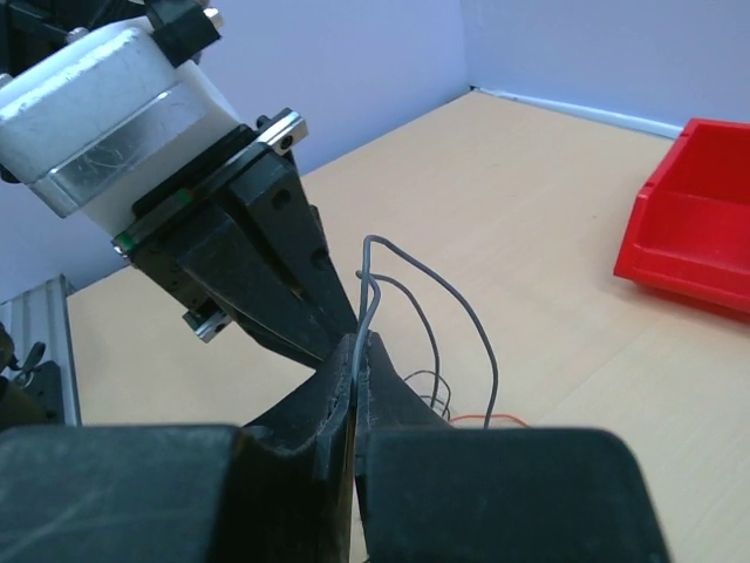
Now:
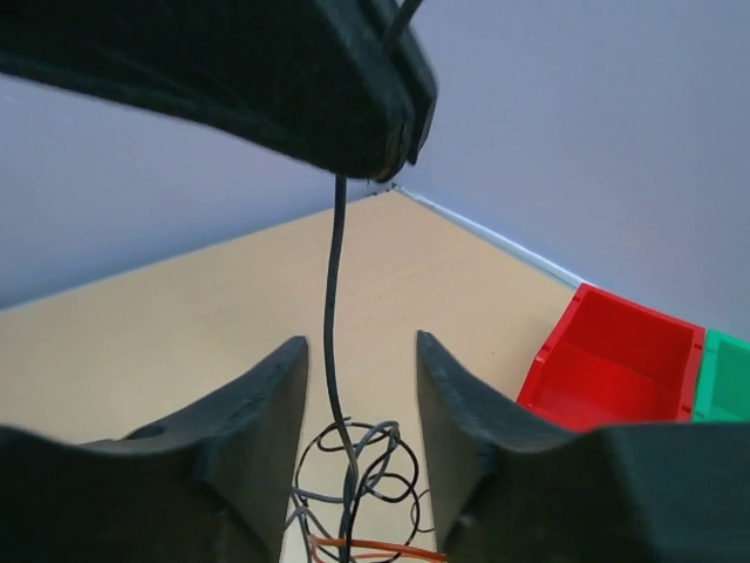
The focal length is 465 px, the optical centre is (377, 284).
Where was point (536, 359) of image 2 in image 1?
[638, 197]
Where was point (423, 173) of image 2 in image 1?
[500, 65]
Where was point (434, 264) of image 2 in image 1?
[522, 149]
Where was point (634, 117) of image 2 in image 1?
out of view
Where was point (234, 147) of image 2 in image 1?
[308, 76]
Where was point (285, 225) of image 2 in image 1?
[368, 145]
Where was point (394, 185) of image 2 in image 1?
[472, 88]
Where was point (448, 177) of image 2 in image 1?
[527, 62]
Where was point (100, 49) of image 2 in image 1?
moved
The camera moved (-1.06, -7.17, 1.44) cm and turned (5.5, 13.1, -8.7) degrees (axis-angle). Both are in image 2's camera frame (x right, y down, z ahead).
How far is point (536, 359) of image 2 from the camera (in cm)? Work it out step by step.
Match in image 1: (638, 197)
Lens distortion: small
Without the rotation = (638, 197) rotated by (-5.5, -13.1, 8.7) degrees = (516, 277)
Parallax in y = 277 - 359 = -82 px
Pixels from centre = 277 - 284 = -7 px
Depth = (focal length · move down - pixels from centre · move ahead) / parallax = (465 · (-7.17) - (-7) · 1.44) / (-82) = (-3334.05 - (-10.08)) / (-82) = -3323.97 / (-82) = 40.5 cm
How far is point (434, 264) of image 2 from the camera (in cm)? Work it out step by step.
Match in image 1: (522, 149)
Lens distortion: small
Without the rotation = (522, 149) rotated by (-5.5, -13.1, 8.7) degrees = (424, 215)
Parallax in y = 215 - 264 = -49 px
Pixels from centre = 215 - 284 = -69 px
Depth = (focal length · move down - pixels from centre · move ahead) / parallax = (465 · (-7.17) - (-69) · 1.44) / (-49) = (-3334.05 - (-99.36)) / (-49) = -3234.69 / (-49) = 66.0 cm
